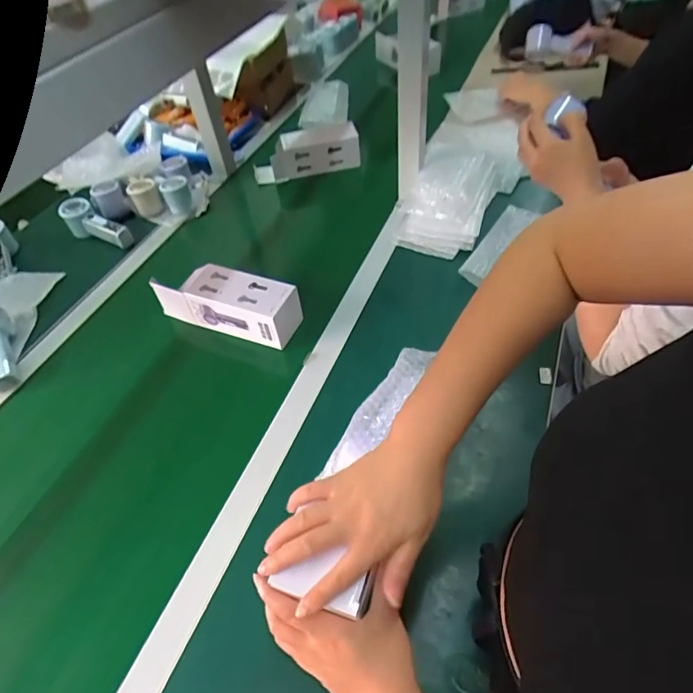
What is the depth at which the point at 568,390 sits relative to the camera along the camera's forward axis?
799mm

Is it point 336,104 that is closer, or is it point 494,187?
point 494,187

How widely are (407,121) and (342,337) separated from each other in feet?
1.238

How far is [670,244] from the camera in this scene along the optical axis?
306mm

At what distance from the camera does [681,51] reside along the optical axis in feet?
2.104

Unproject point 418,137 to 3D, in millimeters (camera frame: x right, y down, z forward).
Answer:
(124, -362, 802)

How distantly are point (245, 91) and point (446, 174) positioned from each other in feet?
2.132

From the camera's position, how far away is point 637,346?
0.523 m

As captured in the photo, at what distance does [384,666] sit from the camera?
1.058 feet

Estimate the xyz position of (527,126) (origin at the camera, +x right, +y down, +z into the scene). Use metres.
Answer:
(0.234, -0.285, 0.602)

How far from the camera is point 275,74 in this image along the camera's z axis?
124.8 cm

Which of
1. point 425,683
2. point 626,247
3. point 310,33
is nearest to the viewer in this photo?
point 626,247

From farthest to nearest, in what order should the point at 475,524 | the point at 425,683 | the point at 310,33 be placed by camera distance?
the point at 310,33
the point at 475,524
the point at 425,683

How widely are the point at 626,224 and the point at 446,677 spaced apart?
415 millimetres

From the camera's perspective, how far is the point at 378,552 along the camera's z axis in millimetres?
332

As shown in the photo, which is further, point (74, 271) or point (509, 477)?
point (74, 271)

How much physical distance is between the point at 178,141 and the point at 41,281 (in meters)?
0.487

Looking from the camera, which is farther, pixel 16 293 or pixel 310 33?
pixel 310 33

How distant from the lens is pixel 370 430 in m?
0.528

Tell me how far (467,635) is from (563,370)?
0.524m

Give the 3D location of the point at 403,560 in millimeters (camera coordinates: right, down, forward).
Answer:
(41, 155, 335)

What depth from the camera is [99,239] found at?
3.220 ft

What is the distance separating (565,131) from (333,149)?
541mm
